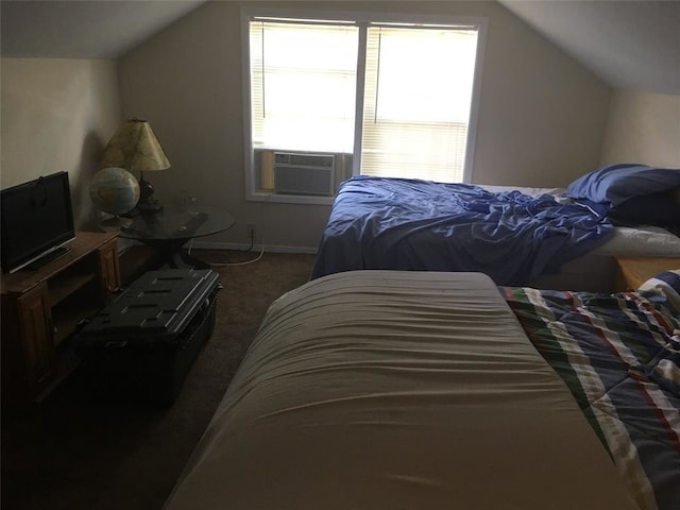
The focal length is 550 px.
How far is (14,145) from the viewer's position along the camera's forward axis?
2877mm

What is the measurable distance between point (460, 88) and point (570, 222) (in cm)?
163

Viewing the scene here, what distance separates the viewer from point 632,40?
2.89 m

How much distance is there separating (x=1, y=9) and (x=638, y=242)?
309cm

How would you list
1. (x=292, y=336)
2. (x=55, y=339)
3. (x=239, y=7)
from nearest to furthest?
(x=292, y=336)
(x=55, y=339)
(x=239, y=7)

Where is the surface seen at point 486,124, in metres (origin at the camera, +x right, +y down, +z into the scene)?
(1.10, -0.98, 4.16)

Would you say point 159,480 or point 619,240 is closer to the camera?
point 159,480

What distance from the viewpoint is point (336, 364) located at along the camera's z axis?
1342 mm

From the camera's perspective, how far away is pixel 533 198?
3.54 meters

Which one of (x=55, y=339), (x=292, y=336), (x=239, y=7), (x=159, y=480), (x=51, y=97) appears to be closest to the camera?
(x=292, y=336)

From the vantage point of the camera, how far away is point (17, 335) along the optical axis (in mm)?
2230

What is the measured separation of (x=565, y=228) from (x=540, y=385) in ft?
5.89

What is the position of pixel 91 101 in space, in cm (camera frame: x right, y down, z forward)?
(-168, -104, 374)

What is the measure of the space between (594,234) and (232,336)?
1.98m

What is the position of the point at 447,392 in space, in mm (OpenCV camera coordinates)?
(242, 308, 1242)

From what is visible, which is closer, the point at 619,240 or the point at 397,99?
the point at 619,240

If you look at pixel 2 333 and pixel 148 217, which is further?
pixel 148 217

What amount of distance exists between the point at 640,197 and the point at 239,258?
2.76 metres

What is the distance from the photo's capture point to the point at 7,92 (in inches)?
111

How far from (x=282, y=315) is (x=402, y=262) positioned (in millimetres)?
1157

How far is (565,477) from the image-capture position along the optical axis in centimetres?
103

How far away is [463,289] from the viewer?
1855mm

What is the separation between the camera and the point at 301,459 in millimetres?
1054
